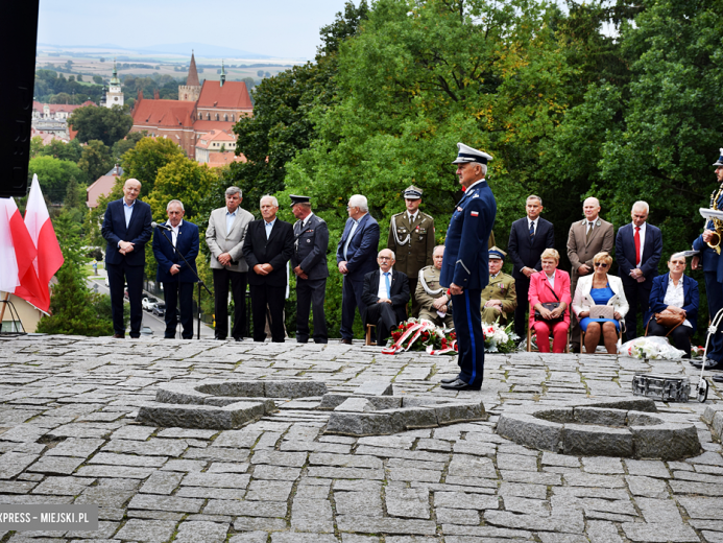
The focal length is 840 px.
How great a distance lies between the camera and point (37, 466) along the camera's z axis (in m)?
4.84

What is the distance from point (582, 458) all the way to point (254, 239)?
24.2 ft

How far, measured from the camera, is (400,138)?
26655 millimetres

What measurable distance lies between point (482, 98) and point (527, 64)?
180 centimetres

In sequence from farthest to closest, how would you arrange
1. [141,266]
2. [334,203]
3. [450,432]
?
[334,203], [141,266], [450,432]

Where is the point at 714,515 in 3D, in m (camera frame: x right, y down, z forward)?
(1.87, 1.29, 4.42)

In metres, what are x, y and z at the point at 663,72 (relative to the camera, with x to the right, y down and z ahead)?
(7.98, -5.26, 22.09)

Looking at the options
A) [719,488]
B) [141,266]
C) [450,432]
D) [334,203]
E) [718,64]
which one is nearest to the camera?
[719,488]

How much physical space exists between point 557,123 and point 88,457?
25447mm

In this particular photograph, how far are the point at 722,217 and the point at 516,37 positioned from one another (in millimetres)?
20106

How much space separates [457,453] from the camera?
17.5 feet

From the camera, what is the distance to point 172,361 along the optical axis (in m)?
9.16

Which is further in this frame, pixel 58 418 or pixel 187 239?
pixel 187 239

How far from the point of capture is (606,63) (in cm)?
2906

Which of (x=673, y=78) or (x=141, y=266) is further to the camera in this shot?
(x=673, y=78)

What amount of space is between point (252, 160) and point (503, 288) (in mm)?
26091

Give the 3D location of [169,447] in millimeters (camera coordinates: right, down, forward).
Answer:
(-1214, 1112, 5330)

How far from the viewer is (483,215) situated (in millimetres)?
7666

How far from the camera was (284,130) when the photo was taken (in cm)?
3309

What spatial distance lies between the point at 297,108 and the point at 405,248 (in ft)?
75.7

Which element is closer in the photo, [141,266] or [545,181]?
[141,266]

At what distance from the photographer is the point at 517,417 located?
19.0 ft

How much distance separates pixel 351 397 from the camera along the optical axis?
21.1ft
